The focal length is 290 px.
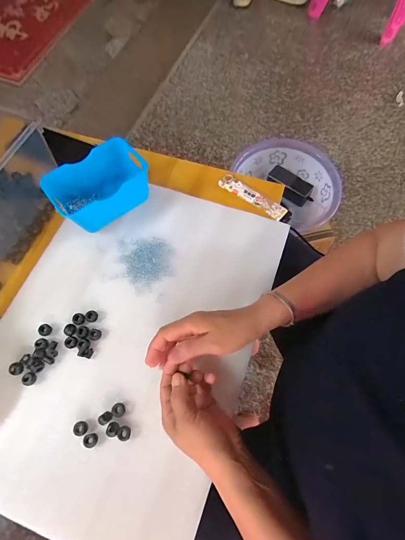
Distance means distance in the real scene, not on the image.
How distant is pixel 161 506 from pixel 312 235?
2.344ft

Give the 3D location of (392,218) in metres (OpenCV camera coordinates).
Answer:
(0.716, -0.188, 1.077)

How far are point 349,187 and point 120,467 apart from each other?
3.848ft

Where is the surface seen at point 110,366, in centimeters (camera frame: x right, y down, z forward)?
(-13.3, 14.1, 42.5)

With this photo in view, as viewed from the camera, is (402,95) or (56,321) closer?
(56,321)

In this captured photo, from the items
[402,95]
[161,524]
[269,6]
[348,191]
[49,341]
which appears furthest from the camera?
[269,6]

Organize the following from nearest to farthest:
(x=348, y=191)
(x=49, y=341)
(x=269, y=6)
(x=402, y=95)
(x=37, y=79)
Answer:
1. (x=49, y=341)
2. (x=348, y=191)
3. (x=402, y=95)
4. (x=37, y=79)
5. (x=269, y=6)

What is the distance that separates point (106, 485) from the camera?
35.4 cm

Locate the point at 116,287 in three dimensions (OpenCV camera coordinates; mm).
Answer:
(-135, 31, 470)

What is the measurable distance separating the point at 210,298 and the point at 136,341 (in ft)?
0.433

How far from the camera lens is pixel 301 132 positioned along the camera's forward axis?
1281 millimetres

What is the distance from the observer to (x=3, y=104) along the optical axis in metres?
1.557

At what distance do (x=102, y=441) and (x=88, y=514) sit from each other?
7.6cm

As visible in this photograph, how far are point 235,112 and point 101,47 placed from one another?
0.917 meters

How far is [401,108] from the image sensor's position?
1.294 metres

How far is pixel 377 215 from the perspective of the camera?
3.558ft

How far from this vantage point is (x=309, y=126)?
4.212ft

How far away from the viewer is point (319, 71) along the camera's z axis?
144.6cm

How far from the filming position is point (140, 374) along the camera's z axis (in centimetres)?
41.7

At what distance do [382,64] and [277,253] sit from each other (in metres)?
1.497

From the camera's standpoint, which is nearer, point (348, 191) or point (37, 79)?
point (348, 191)

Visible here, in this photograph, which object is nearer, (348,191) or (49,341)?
(49,341)

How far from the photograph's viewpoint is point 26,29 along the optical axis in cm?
168.3
